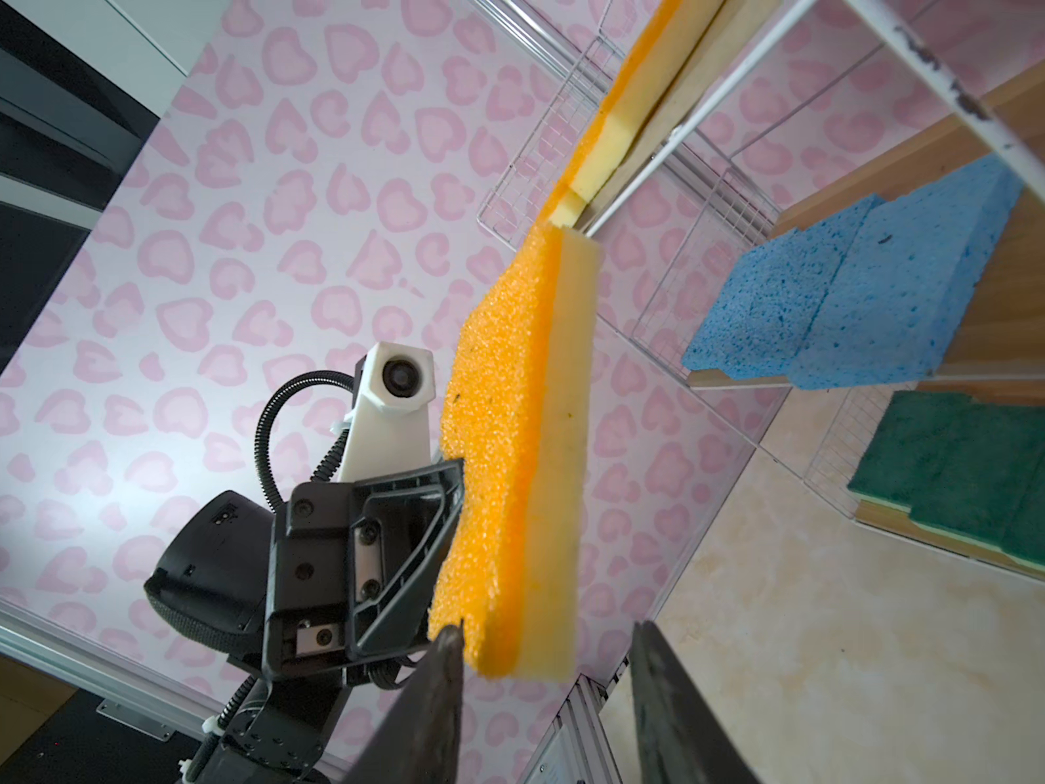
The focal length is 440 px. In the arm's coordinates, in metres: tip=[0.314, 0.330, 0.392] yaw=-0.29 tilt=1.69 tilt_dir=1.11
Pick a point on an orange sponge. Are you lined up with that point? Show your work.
Orange sponge: at (515, 406)
Going straight down, the gripper lands: below the image
Offset right in the image: about 0.027 m
Offset up in the image: about 0.042 m
Image right, in the arm's axes = (cos(yaw), sin(yaw)) = (cos(-0.29), sin(-0.29)) = (0.958, -0.286)
Image up, in the arm's axes = (-sin(yaw), cos(yaw)) = (0.286, 0.958)
Move = offset right * image right + offset up * image up = 0.027 * (0.958, -0.286) + 0.042 * (0.286, 0.958) = (0.038, 0.033) m
Target = tip + move = (0.314, 0.330) + (0.038, 0.033) = (0.352, 0.363) m
Length of the move = sqrt(0.038^2 + 0.033^2) = 0.050 m
Lined up (within 0.02 m)? 0.050 >= 0.02, so no
